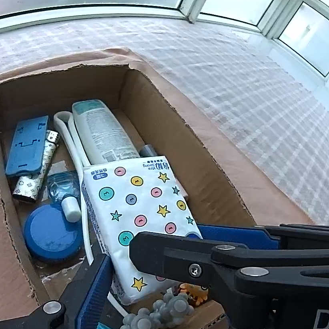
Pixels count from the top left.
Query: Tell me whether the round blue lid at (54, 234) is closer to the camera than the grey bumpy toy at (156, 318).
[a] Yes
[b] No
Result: [b]
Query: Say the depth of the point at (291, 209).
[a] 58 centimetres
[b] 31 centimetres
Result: [b]
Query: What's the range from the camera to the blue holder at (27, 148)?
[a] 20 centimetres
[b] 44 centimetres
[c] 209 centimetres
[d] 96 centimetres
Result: [a]
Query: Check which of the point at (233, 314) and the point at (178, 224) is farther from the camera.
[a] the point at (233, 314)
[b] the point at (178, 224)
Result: [b]
